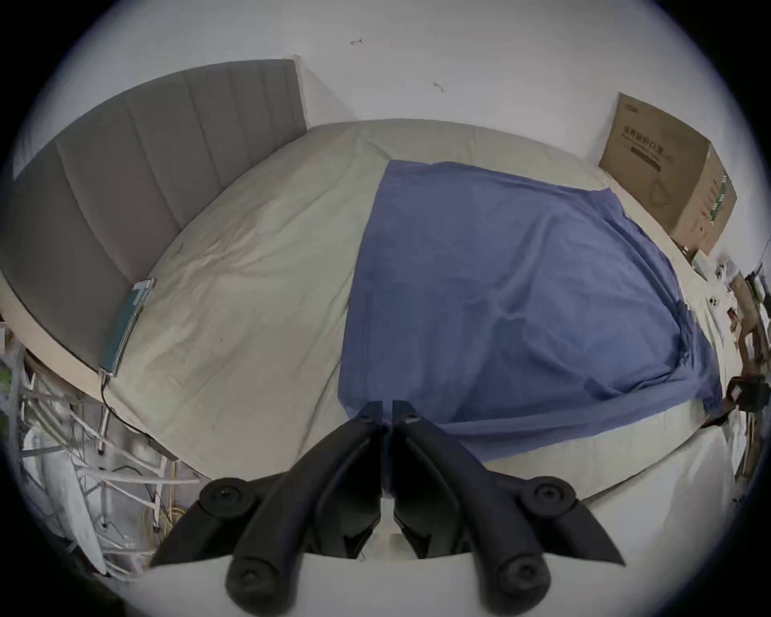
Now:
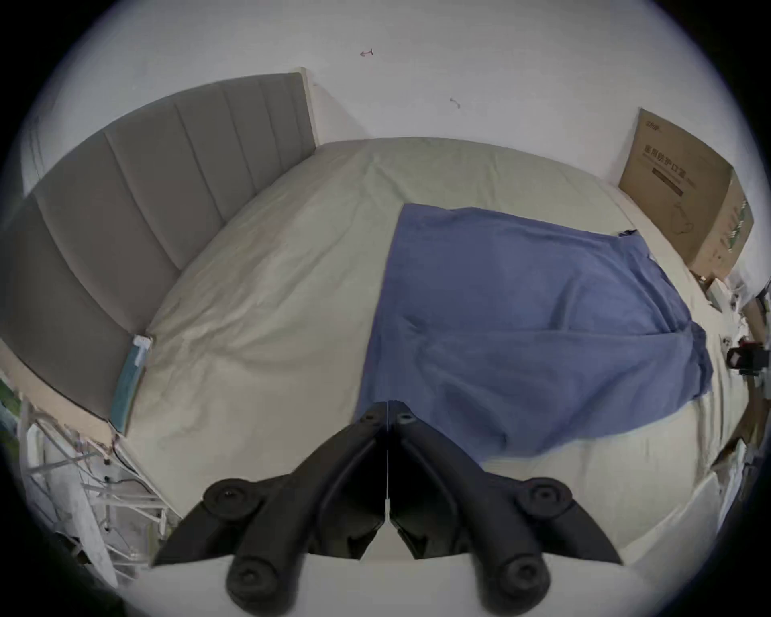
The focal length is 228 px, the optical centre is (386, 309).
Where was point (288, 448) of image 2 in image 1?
[280, 335]
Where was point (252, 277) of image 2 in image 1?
[253, 218]
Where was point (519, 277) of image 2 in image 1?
[491, 208]
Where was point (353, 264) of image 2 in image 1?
[345, 201]
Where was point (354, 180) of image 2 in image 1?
[344, 148]
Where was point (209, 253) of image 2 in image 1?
[209, 210]
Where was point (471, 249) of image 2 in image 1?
[448, 189]
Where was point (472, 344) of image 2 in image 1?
[451, 247]
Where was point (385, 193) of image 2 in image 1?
[373, 156]
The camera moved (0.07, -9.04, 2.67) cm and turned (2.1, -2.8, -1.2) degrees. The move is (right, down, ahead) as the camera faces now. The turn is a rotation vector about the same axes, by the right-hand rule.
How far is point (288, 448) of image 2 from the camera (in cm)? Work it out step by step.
Same point in image 1: (280, 335)
Lens distortion: too large to triangulate
Depth by eye ≈ 16.0 cm
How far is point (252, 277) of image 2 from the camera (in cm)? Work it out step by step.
Same point in image 1: (253, 218)
Lens distortion: too large to triangulate
Depth by eye ≈ 29.1 cm
